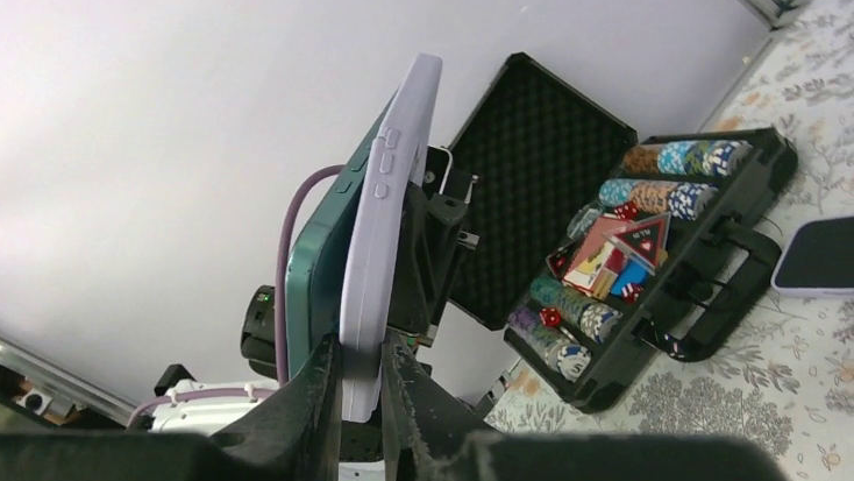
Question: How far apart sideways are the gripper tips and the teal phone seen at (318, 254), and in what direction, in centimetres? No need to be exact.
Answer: Left 1 centimetre

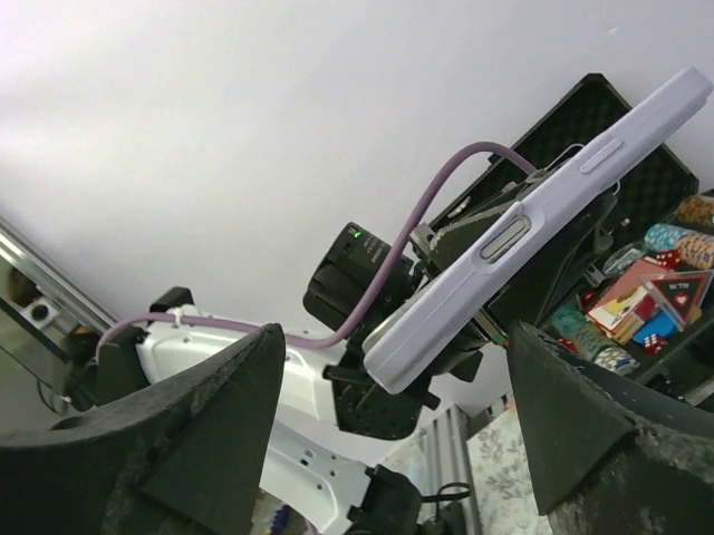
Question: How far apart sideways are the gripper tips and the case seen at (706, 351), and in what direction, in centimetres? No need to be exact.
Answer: Right 28 centimetres

